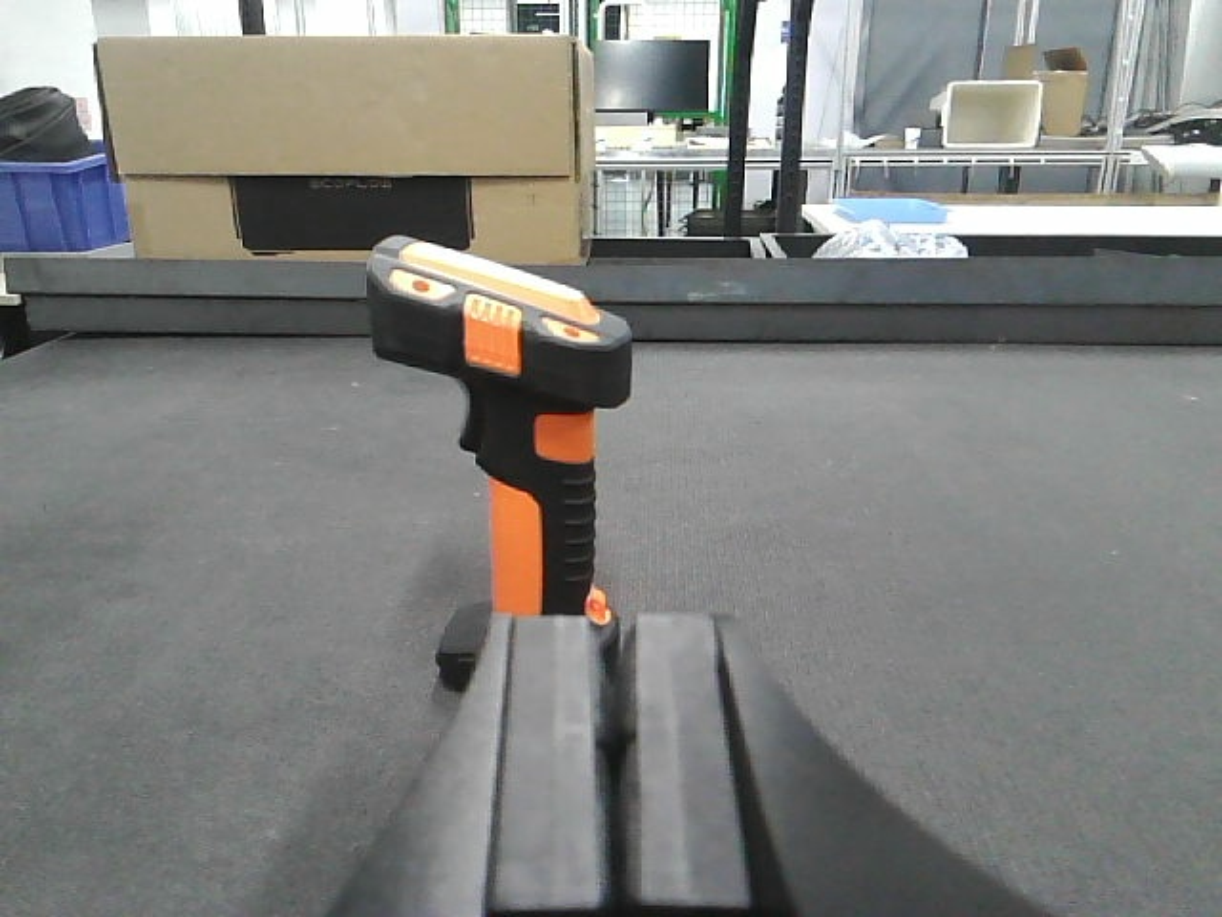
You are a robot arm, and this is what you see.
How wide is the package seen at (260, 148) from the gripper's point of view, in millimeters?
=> 208 millimeters
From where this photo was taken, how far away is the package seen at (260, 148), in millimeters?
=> 941 millimeters
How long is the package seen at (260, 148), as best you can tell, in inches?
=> 18.9 inches
